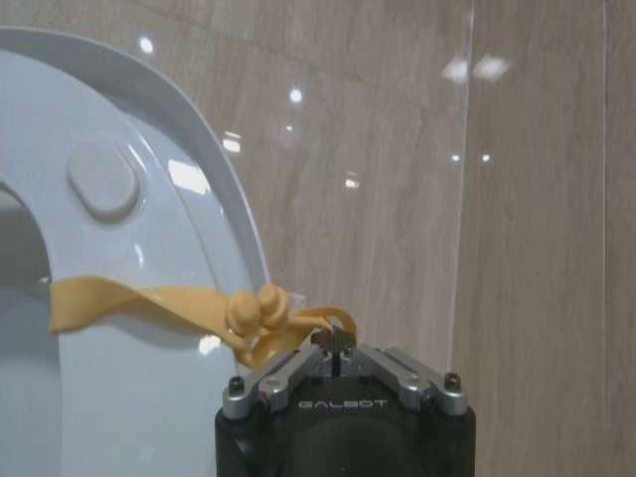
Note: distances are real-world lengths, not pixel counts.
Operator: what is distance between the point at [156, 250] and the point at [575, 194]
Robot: The 3D distance between the point at [156, 250] and the point at [575, 194] comes to 449 millimeters.
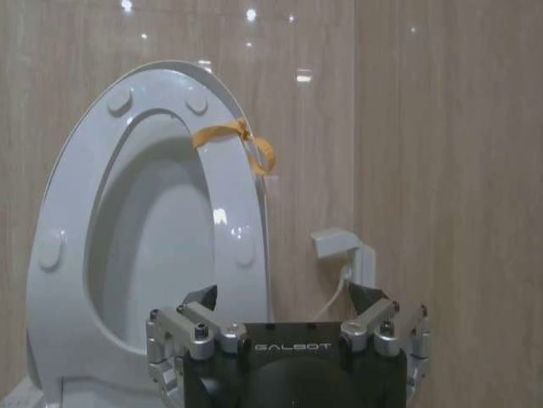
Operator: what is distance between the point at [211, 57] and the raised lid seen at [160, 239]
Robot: The 3D distance between the point at [211, 57] and the raised lid seen at [160, 239] comes to 483 millimeters.
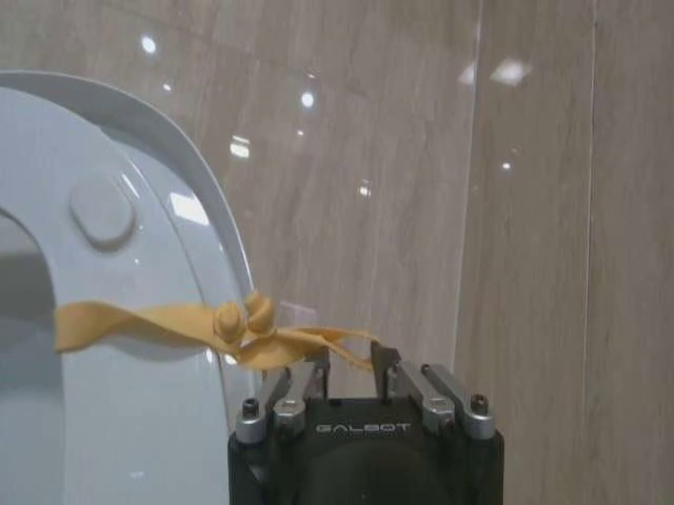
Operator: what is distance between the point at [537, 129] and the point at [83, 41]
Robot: The 3D distance between the point at [537, 129] and the point at [83, 41] comes to 700 millimeters.
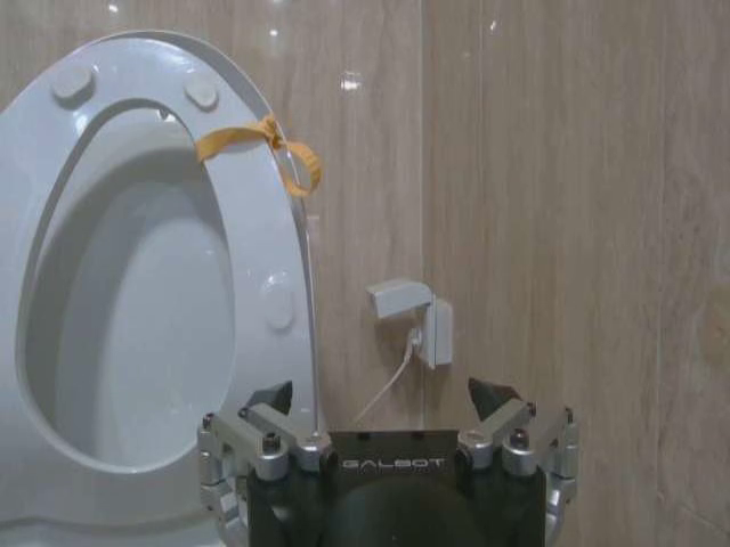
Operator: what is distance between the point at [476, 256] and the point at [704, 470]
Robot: The 3D distance between the point at [476, 256] and the point at [704, 470] comes to 400 millimeters.
